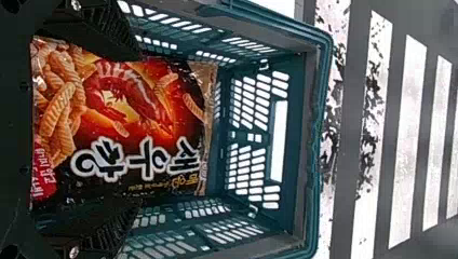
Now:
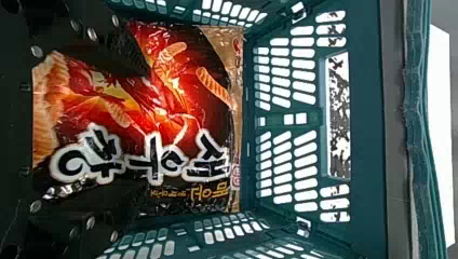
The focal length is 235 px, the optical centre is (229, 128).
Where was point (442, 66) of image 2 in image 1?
[417, 77]
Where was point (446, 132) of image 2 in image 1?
[414, 138]
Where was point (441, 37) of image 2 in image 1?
[419, 50]
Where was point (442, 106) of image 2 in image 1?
[413, 114]
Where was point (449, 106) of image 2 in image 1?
[419, 115]
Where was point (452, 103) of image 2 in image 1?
[422, 112]
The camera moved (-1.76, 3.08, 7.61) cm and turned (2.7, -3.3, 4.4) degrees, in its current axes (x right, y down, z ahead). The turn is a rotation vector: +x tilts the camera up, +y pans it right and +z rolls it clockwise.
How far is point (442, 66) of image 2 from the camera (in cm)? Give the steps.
Match in image 1: (417, 77)
Lens distortion: small
Without the rotation = (417, 77) rotated by (-2.7, 3.3, -4.4) degrees = (434, 71)
Disparity in x = 434 − 442 = -8 px, too small to triangulate
Depth by eye ≈ 242.7 cm
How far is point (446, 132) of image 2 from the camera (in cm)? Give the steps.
Match in image 1: (414, 138)
Lens distortion: small
Without the rotation = (414, 138) rotated by (-2.7, 3.3, -4.4) degrees = (438, 134)
Disparity in x = 438 − 446 = -8 px, too small to triangulate
Depth by eye ≈ 243.7 cm
